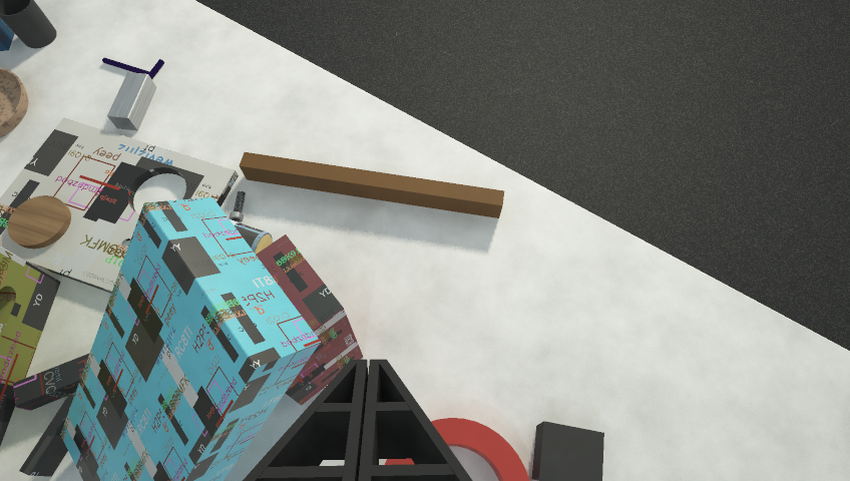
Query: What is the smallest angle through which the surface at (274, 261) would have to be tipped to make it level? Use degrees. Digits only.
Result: 0
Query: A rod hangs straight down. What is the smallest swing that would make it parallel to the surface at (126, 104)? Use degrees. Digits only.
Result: 89
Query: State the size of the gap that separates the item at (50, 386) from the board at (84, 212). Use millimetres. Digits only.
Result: 50
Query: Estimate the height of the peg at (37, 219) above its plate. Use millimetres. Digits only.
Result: 7
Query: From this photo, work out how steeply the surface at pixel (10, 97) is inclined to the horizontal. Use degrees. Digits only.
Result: 0
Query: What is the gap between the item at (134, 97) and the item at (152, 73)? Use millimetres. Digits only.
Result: 10
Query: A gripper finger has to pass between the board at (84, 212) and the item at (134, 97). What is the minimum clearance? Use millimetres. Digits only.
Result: 10
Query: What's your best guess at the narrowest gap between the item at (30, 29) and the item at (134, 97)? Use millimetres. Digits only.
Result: 126
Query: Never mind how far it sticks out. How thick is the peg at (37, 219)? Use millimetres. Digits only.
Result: 51
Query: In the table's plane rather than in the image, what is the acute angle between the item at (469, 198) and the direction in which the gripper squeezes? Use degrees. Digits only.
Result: 11
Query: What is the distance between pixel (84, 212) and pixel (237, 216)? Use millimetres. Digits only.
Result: 142
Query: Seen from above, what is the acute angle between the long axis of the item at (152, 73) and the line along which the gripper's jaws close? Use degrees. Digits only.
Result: 21
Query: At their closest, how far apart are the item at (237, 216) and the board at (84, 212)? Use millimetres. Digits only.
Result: 11
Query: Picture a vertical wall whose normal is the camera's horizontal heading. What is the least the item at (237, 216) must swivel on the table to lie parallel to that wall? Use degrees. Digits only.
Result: 88
